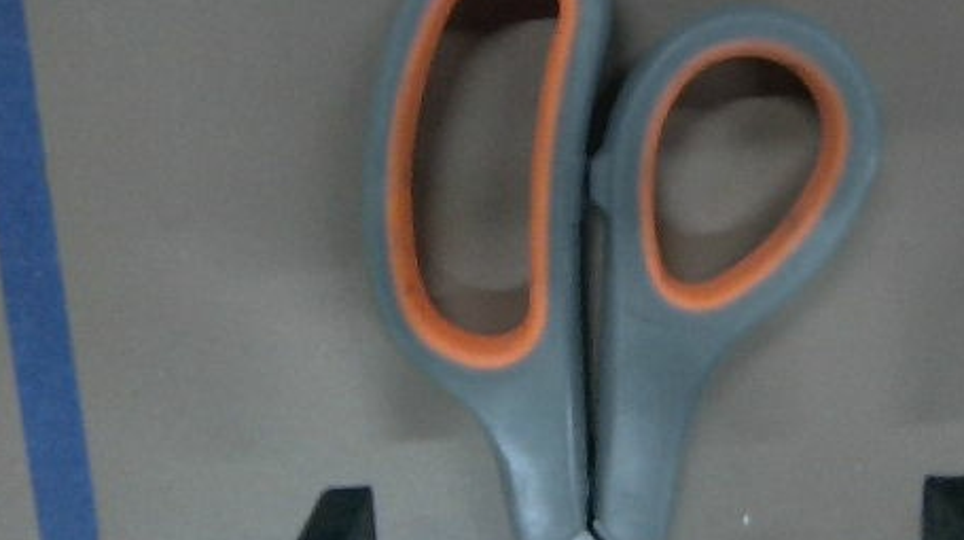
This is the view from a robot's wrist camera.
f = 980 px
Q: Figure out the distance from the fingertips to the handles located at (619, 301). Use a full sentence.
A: Measured from the fingertips, the handles located at (619, 301) is 0.036 m away.
